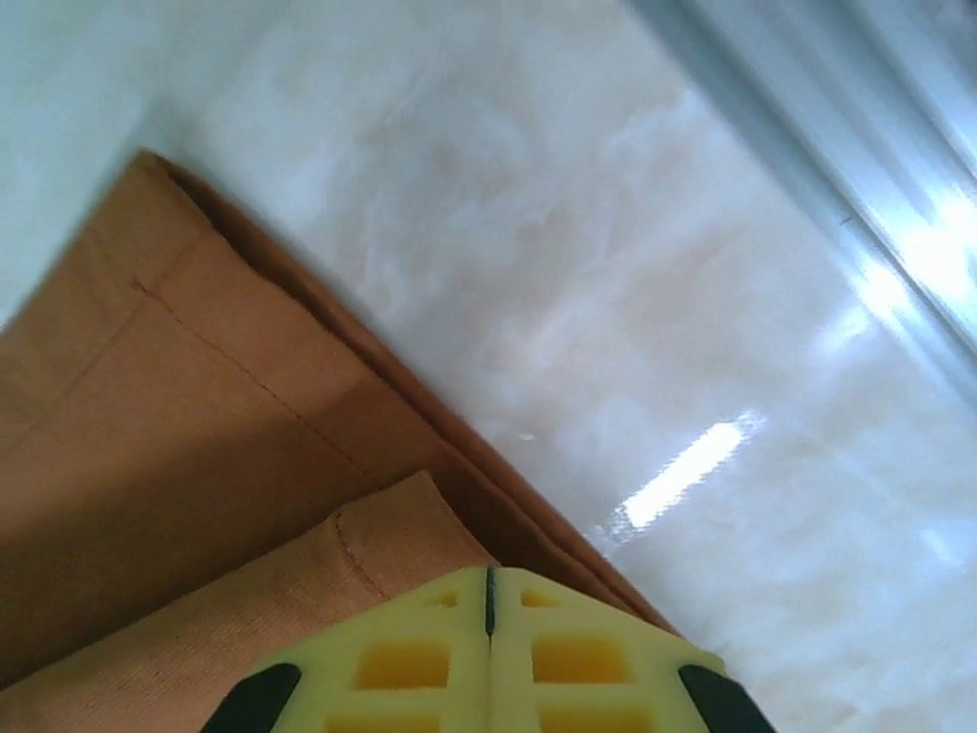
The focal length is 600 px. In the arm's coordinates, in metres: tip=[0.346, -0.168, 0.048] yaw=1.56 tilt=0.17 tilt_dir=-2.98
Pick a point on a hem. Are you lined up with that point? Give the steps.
Hem: pixel (390, 526)
Where the gripper would land: (496, 485)
Error right in the image ≈ -0.022 m
Error up in the image ≈ -0.005 m
Image right, in the arm's axes = (cos(yaw), sin(yaw)) = (cos(1.56), sin(1.56)) = (0.011, 1.000)
Image up, in the arm's axes = (-sin(yaw), cos(yaw)) = (-1.000, 0.011)
Move = error right * image right + error up * image up = -0.022 * (0.011, 1.000) + (-0.005) * (-1.000, 0.011) = (0.005, -0.022) m
Goal = tip + move = (0.346, -0.168) + (0.005, -0.022) = (0.351, -0.190) m
Distance to move = sqrt(0.005^2 + (-0.022)^2) = 0.023 m
Lined up (within 0.02 m)? 0.023 >= 0.02, so no
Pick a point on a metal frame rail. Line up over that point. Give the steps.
Metal frame rail: pixel (855, 184)
Where the gripper would land: (496, 485)
Error right in the image ≈ 0.070 m
Error up in the image ≈ 0.063 m
Image right, in the arm's axes = (cos(yaw), sin(yaw)) = (cos(1.56), sin(1.56)) = (0.011, 1.000)
Image up, in the arm's axes = (-sin(yaw), cos(yaw)) = (-1.000, 0.011)
Move = error right * image right + error up * image up = 0.070 * (0.011, 1.000) + 0.063 * (-1.000, 0.011) = (-0.062, 0.071) m
Goal = tip + move = (0.346, -0.168) + (-0.062, 0.071) = (0.284, -0.097) m
Distance to move = sqrt((-0.062)^2 + 0.071^2) = 0.094 m
Lined up to begin with (within 0.02 m)? 0.094 >= 0.02, so no
